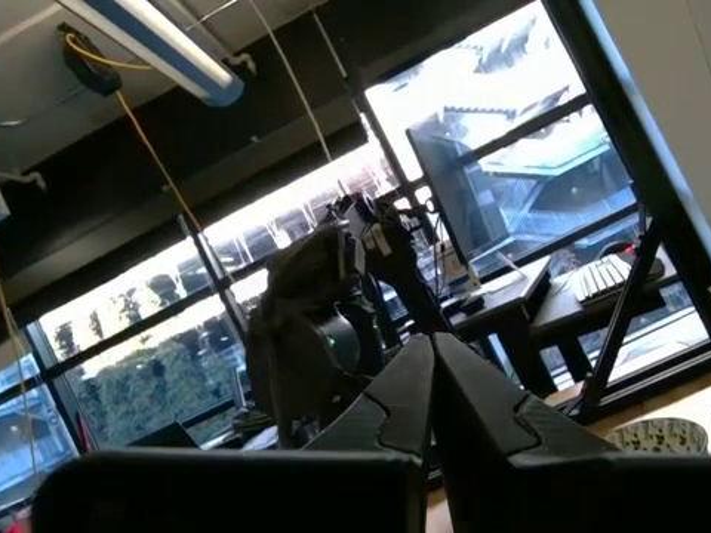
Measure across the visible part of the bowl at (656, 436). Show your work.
Actual size ≈ 10.6 cm
Edge pixels: (608, 436), (705, 436)
Apparent size = 705 - 608 = 97 px
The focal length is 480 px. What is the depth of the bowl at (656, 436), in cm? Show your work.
Distance = focal length · actual size / apparent size = 480 · 10.6 / 97 = 52.5 cm
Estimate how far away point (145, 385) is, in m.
3.34
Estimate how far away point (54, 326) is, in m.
3.38
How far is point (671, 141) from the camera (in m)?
2.47
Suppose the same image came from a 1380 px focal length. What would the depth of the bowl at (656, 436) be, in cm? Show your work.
Distance = focal length · actual size / apparent size = 1380 · 10.6 / 97 = 150.8 cm
